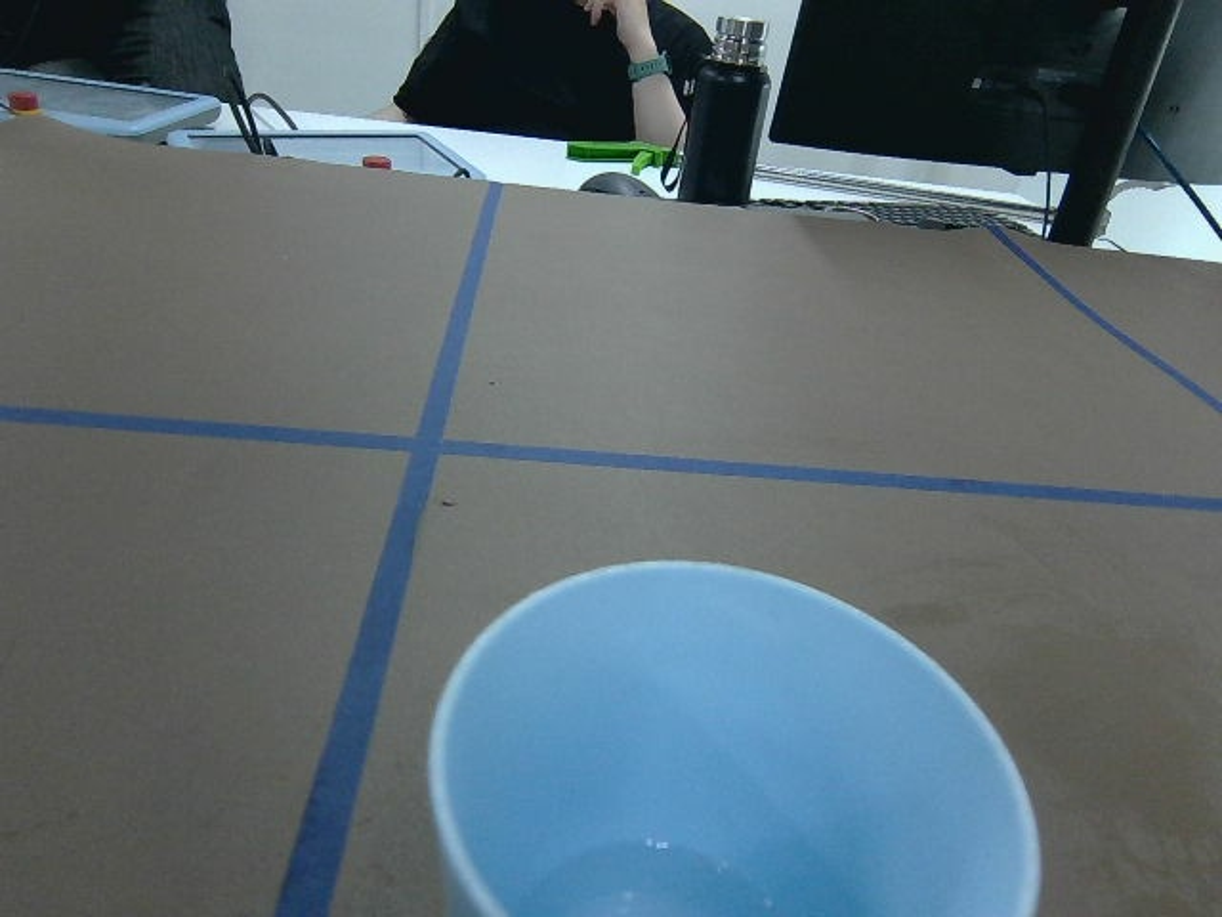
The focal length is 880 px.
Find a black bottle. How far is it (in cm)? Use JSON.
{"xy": [732, 81], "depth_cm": 77.4}
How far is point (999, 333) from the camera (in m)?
0.525
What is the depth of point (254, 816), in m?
0.194
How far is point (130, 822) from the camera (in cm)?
18.9
